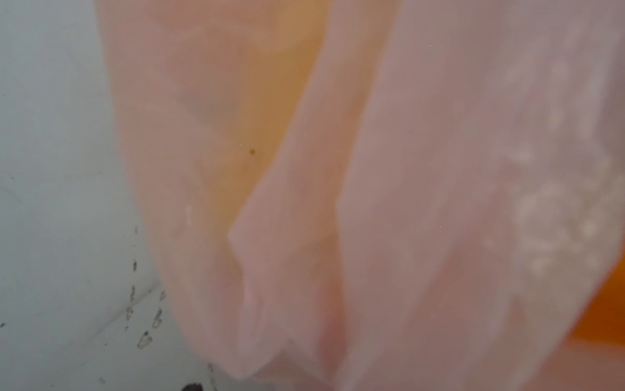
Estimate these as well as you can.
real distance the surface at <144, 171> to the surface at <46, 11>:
7 centimeters.
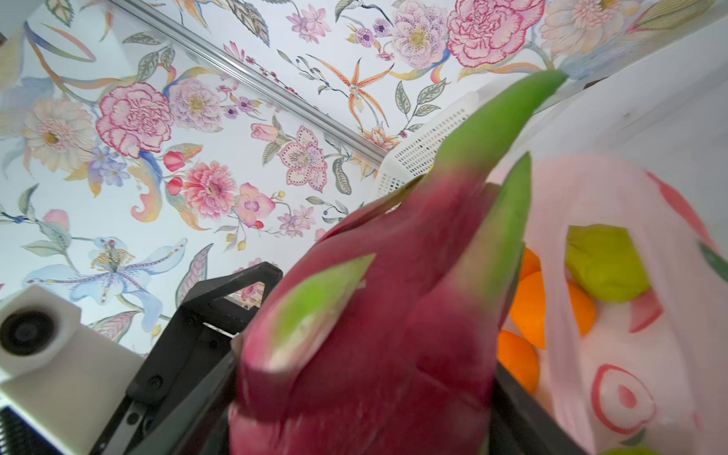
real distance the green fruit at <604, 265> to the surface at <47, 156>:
92 centimeters.
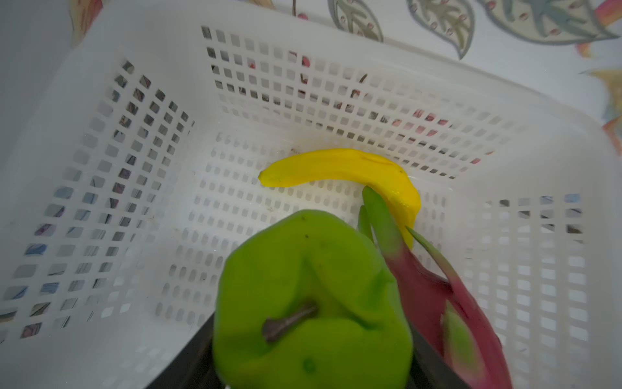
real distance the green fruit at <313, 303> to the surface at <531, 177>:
21 centimeters.
